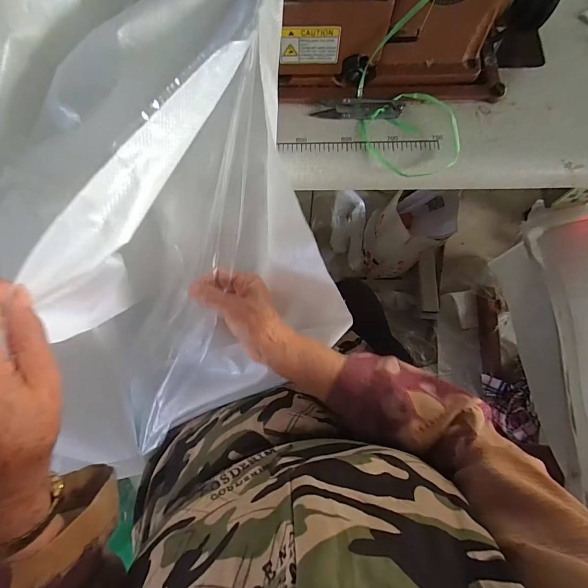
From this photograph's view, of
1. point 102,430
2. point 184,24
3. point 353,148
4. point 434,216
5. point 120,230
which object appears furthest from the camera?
point 434,216

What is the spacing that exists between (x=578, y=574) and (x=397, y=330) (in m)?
0.896

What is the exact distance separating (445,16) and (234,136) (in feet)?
0.835

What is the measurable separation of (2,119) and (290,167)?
0.274 metres

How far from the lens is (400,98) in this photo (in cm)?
40.2

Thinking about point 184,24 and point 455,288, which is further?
point 455,288

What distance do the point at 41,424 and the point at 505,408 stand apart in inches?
39.70

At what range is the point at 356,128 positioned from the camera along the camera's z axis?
398 mm

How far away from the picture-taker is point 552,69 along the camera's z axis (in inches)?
16.56

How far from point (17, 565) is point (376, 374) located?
305 mm

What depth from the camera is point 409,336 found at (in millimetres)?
1036

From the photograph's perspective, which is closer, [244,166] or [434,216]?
[244,166]

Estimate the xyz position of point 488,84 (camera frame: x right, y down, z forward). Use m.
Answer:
(0.224, -0.241, 0.404)

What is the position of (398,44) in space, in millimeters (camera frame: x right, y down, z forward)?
(112, -268, 376)

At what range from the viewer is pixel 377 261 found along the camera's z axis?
1.015 metres

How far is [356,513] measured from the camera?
0.197m

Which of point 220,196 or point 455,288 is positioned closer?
point 220,196

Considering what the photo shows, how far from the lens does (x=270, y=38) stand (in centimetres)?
31.1

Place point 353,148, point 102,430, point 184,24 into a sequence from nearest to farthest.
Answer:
point 184,24, point 353,148, point 102,430

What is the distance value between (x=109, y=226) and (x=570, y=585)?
34.5cm

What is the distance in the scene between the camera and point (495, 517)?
0.237 m

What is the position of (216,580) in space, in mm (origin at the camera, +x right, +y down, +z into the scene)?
(-41, 151, 183)

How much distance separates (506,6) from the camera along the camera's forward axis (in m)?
0.372
